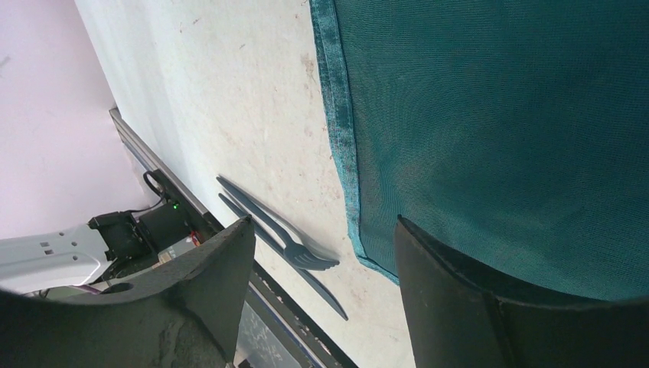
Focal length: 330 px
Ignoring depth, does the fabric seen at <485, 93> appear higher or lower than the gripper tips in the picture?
The fabric seen at <485, 93> is higher in the picture.
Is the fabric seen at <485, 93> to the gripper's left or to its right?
Right for the fabric seen at <485, 93>.
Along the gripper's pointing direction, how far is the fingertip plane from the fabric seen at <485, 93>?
It's 14 mm.
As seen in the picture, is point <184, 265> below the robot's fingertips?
Yes.
